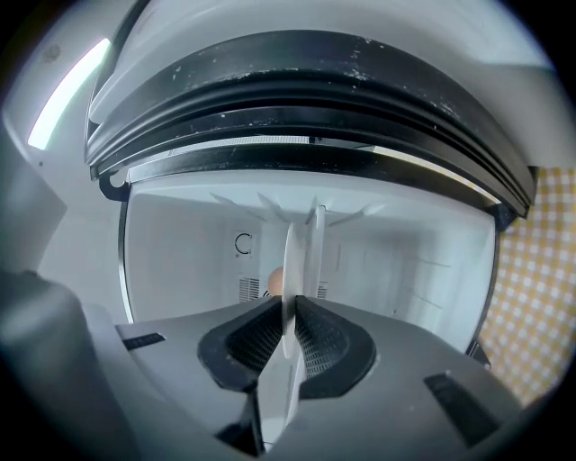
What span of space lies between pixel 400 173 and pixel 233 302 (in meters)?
0.367

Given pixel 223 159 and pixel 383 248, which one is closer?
pixel 223 159

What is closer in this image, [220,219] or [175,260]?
[175,260]

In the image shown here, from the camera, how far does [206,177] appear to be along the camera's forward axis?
8.5cm

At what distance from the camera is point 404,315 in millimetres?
195

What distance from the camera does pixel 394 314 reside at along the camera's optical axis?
222 millimetres

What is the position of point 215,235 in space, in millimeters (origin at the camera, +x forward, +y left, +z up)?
(254, 147, -8)

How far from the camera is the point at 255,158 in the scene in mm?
77

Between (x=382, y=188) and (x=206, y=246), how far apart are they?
0.269 m

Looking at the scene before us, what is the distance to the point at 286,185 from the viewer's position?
84mm

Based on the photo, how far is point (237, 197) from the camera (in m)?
0.106

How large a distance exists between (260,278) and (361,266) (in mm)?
222

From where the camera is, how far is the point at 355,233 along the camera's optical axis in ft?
0.903

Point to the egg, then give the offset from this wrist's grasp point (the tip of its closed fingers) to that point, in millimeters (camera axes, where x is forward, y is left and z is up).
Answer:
[276, 282], offset (34, 6, -1)

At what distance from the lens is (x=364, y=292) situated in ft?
0.872

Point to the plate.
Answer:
(290,262)

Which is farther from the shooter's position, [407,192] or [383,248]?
[383,248]

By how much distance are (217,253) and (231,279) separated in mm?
74

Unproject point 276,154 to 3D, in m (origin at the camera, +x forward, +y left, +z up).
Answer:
(0.075, 0.007, 0.046)
